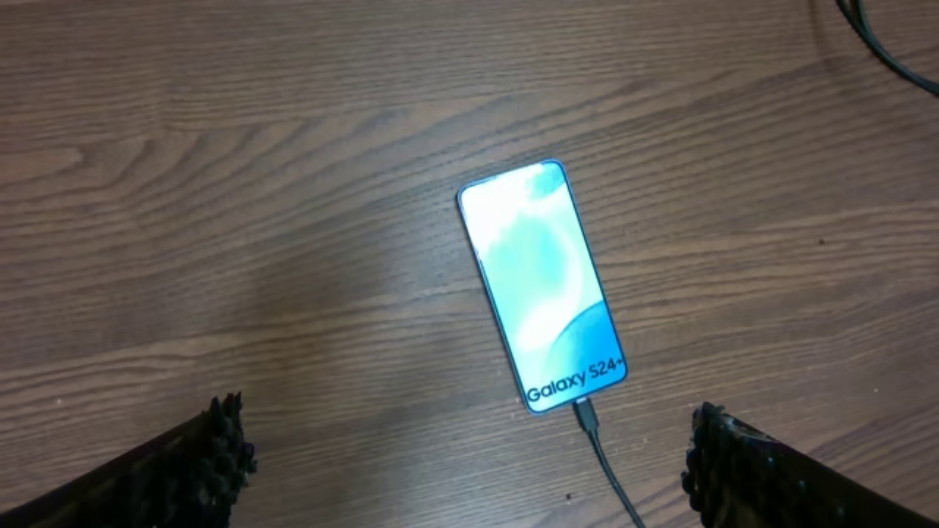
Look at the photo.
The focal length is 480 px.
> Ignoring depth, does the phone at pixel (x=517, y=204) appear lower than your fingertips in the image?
No.
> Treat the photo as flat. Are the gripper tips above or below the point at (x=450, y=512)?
In the photo, the gripper tips are above the point at (x=450, y=512).
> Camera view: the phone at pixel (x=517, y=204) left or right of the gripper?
The phone at pixel (x=517, y=204)? right.
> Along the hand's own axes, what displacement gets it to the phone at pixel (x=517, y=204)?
Move the gripper 1.2 inches to the right, 1.2 inches down and 9.0 inches forward.
